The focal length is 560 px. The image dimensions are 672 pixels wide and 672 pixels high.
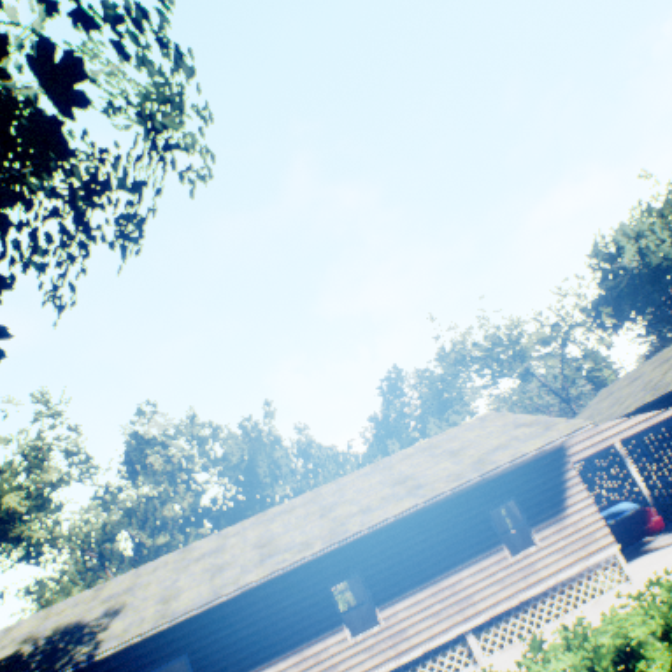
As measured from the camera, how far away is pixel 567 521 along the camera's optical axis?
1580 centimetres

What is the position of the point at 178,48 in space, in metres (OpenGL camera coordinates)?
(-1.99, 3.62, -7.60)

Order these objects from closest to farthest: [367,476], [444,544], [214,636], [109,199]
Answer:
[109,199] → [214,636] → [444,544] → [367,476]

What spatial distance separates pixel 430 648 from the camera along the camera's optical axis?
14.5m

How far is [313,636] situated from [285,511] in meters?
5.43

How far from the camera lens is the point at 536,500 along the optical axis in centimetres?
1603

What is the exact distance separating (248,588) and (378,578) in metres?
3.63

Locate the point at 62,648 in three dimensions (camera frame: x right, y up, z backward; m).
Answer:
(-7.14, -8.27, -14.45)

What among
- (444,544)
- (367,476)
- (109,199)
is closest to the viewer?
(109,199)

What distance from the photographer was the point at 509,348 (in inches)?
2241

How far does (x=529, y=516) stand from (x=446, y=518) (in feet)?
8.05

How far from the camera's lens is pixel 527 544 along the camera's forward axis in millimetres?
21565

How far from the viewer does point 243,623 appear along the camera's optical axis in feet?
47.8

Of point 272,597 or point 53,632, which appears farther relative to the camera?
point 53,632

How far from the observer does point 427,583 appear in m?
15.0

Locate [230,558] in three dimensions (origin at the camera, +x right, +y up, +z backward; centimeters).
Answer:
(-309, -673, -1641)

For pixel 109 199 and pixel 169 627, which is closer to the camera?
pixel 109 199

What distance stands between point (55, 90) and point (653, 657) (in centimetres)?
900

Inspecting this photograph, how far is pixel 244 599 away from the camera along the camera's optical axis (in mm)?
14802

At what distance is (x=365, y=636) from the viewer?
14.5 m

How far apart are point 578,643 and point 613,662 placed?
14.9 inches

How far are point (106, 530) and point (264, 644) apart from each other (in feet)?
145

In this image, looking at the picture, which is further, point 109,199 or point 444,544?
point 444,544
